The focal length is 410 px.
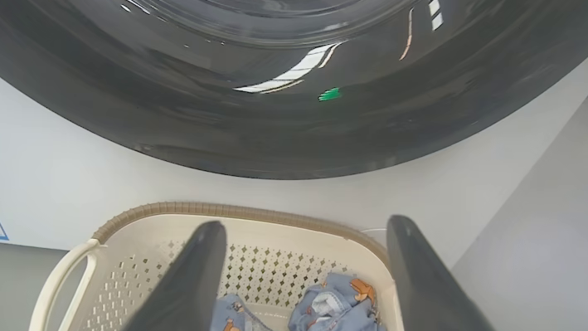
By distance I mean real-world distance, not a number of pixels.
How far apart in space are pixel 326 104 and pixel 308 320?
0.727ft

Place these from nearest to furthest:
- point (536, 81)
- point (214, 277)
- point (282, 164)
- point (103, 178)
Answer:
1. point (214, 277)
2. point (536, 81)
3. point (282, 164)
4. point (103, 178)

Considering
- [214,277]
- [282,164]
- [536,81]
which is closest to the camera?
[214,277]

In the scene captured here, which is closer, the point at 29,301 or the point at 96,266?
the point at 96,266

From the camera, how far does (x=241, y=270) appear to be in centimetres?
45.6

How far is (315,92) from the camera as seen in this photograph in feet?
0.958

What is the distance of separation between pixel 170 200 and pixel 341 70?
226 millimetres

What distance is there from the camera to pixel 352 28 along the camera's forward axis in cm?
29.6

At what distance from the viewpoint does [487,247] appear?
645 millimetres

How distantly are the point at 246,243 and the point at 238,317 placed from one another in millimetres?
84

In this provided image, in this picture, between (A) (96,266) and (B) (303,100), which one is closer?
(B) (303,100)

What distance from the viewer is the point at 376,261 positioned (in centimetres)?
41.2

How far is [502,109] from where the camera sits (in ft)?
0.911

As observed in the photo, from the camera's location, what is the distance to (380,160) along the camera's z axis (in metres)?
0.310

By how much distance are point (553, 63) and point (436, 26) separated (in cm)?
7.9

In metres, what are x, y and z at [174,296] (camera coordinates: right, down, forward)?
(-0.023, 0.026, 0.080)

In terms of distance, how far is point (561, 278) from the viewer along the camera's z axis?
2.052 ft

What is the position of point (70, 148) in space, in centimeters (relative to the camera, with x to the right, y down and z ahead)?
(-19.6, -1.4, 37.2)

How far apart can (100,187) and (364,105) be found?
10.68 inches

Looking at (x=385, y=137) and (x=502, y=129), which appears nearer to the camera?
(x=385, y=137)

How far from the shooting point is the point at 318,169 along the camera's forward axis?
321 millimetres

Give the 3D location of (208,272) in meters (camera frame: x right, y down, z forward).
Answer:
(-0.018, 0.024, 0.089)

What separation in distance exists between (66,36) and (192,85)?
84 millimetres
